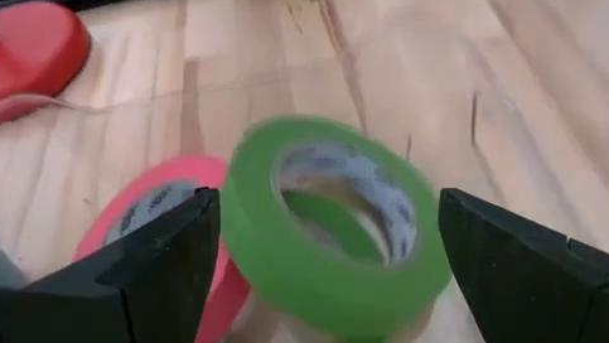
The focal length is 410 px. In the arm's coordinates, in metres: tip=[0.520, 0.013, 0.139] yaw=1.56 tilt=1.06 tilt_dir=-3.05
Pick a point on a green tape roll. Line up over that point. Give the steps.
Green tape roll: pixel (330, 228)
Going straight down, the gripper lands at: (354, 304)
Error right in the image ≈ -0.011 m
Error up in the image ≈ 0.053 m
Image right, in the arm's axes = (cos(yaw), sin(yaw)) = (cos(1.56), sin(1.56)) = (0.011, 1.000)
Image up, in the arm's axes = (-sin(yaw), cos(yaw)) = (-1.000, 0.011)
Move = error right × image right + error up × image up = -0.011 × (0.011, 1.000) + 0.053 × (-1.000, 0.011) = (-0.053, -0.010) m
Target = tip + move = (0.520, 0.013) + (-0.053, -0.010) = (0.467, 0.003) m
Distance to move = √((-0.053)² + (-0.010)²) = 0.054 m
Lined up before the move (within 0.02 m)? 0.054 ≥ 0.02, so no
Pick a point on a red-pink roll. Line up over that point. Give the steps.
Red-pink roll: pixel (149, 204)
Going straight down, the gripper lands at: (354, 304)
Error right in the image ≈ -0.120 m
Error up in the image ≈ 0.074 m
Image right, in the arm's axes = (cos(yaw), sin(yaw)) = (cos(1.56), sin(1.56)) = (0.011, 1.000)
Image up, in the arm's axes = (-sin(yaw), cos(yaw)) = (-1.000, 0.011)
Move = error right × image right + error up × image up = -0.120 × (0.011, 1.000) + 0.074 × (-1.000, 0.011) = (-0.075, -0.119) m
Target = tip + move = (0.520, 0.013) + (-0.075, -0.119) = (0.445, -0.106) m
Distance to move = √((-0.075)² + (-0.119)²) = 0.141 m
Lined up before the move (within 0.02 m)? 0.141 ≥ 0.02, so no
